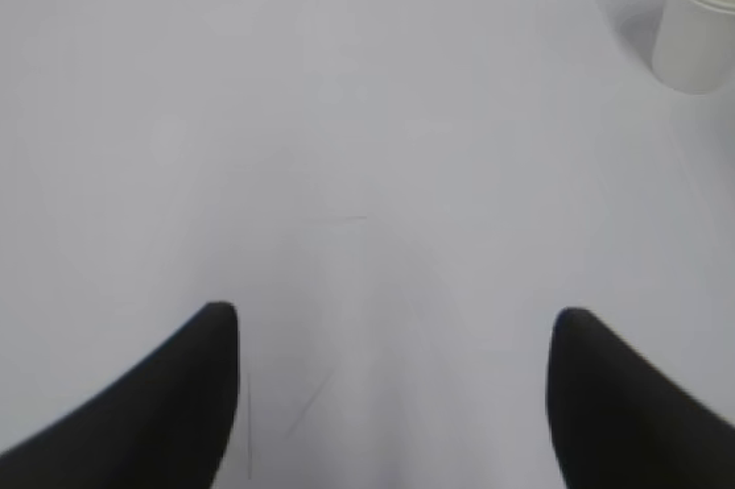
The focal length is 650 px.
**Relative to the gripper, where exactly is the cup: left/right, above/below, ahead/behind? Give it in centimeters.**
right by 19.8 / up by 1.4 / forward by 30.6

